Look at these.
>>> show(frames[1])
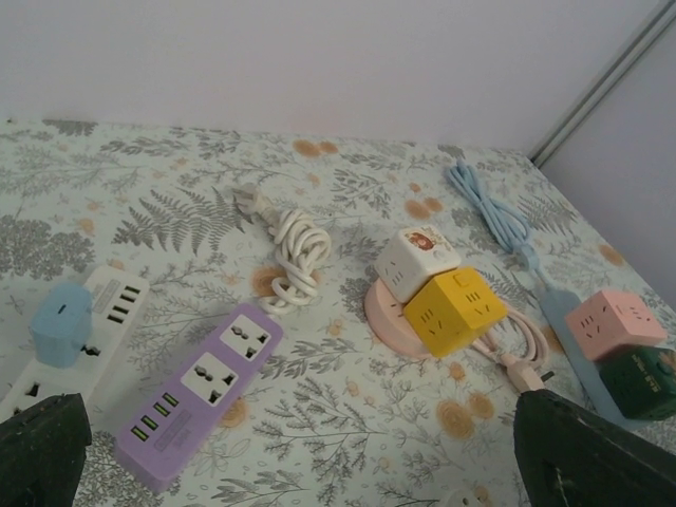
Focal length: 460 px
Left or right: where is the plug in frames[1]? Left
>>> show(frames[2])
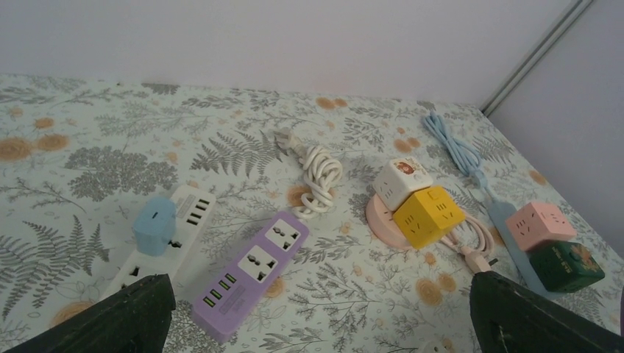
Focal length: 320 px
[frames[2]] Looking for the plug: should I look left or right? Left
